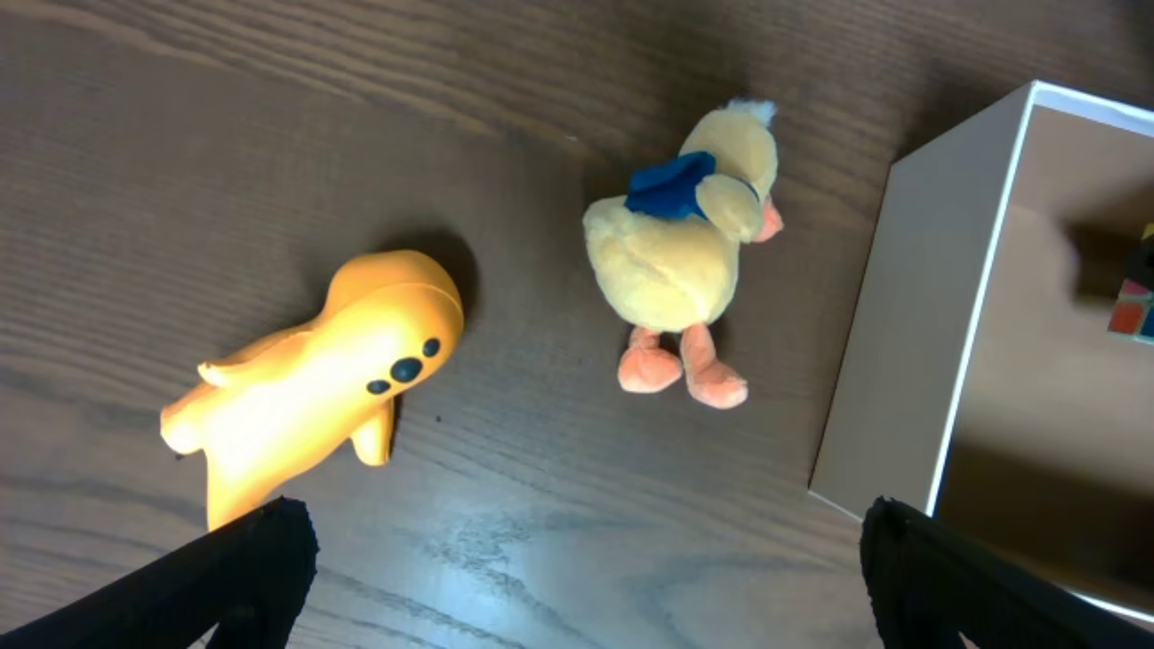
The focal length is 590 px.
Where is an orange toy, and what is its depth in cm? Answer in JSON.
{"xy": [298, 395], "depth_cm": 24.6}
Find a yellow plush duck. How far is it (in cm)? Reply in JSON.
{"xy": [668, 233], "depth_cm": 25.6}
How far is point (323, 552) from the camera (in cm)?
30.4
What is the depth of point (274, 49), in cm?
31.7
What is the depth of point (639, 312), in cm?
26.9
